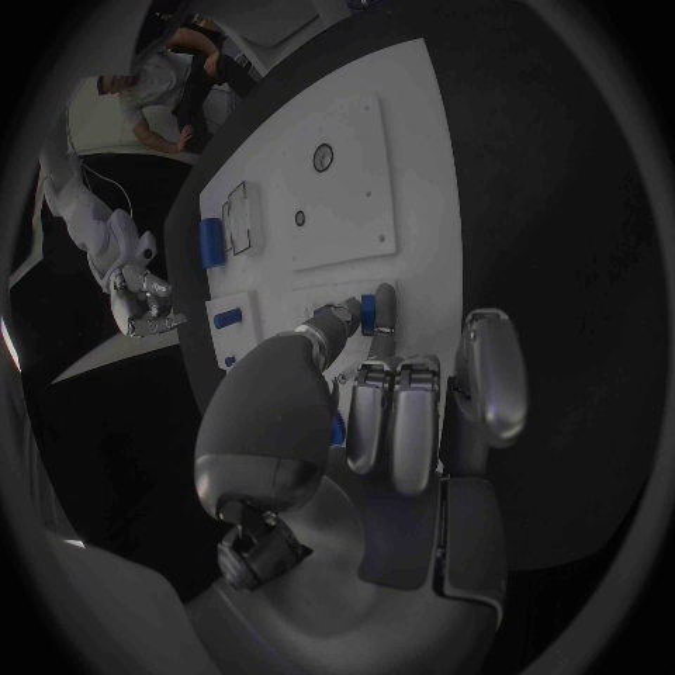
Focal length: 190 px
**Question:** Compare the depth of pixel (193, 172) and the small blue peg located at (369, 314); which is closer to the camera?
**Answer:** small blue peg located at (369, 314)

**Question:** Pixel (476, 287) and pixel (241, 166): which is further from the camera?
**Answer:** pixel (241, 166)

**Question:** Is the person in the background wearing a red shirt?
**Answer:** No, the shirt is light grey.

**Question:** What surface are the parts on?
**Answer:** A white worktop.

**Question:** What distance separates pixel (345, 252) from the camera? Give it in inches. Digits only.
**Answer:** 6.1

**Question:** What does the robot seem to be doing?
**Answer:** Picking up or placing a small blue part.

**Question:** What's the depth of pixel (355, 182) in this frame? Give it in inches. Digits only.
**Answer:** 5.3

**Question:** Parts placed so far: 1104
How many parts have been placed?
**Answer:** 1104 parts

